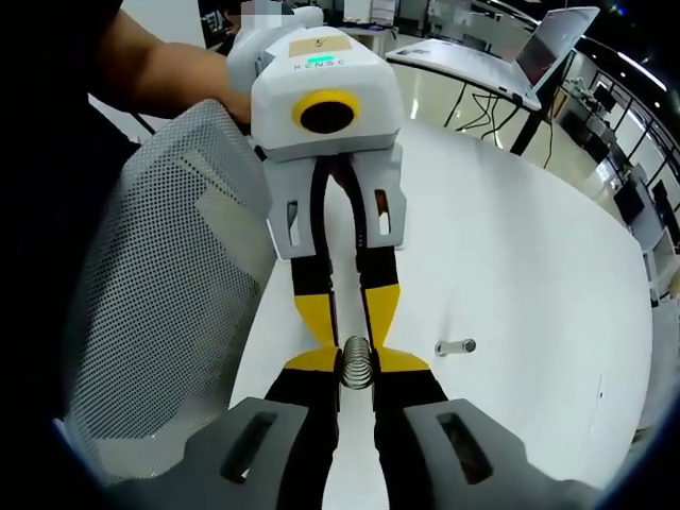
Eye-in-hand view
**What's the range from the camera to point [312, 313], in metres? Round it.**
~0.13 m

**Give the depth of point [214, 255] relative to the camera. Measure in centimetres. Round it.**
~20 cm

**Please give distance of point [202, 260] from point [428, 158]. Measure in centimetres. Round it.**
~34 cm

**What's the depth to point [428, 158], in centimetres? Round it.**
~33 cm

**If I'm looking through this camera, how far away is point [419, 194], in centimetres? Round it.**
~29 cm

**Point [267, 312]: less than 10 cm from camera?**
nope

